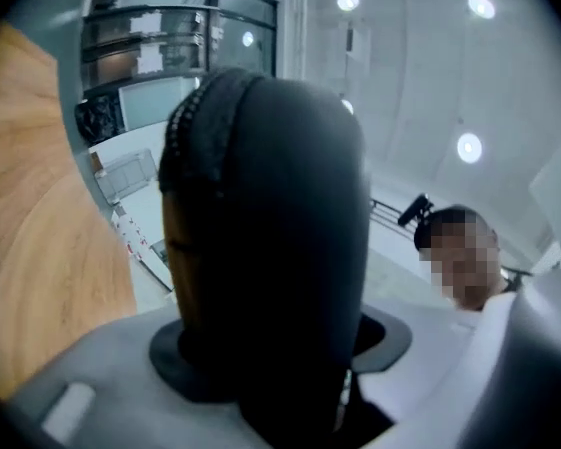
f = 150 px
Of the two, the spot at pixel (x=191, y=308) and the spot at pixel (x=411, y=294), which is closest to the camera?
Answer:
The spot at pixel (x=191, y=308), I think.
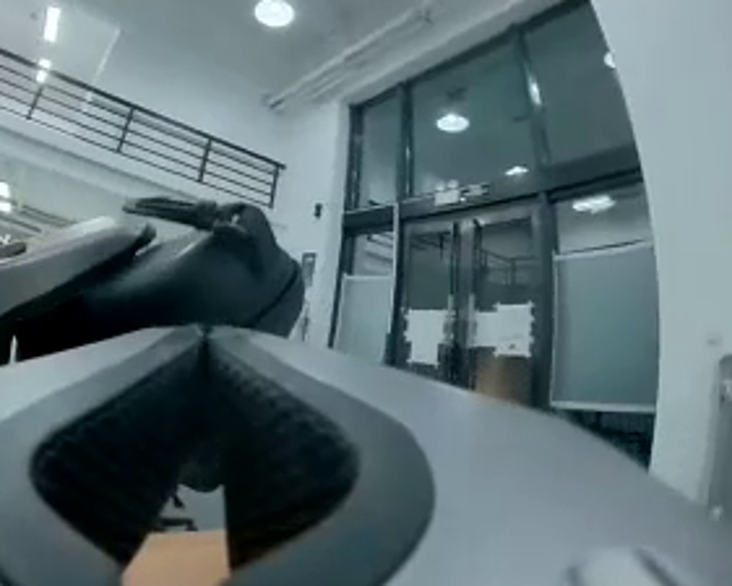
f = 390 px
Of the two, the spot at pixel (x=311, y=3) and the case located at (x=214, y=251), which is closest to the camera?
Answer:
The case located at (x=214, y=251), I think.
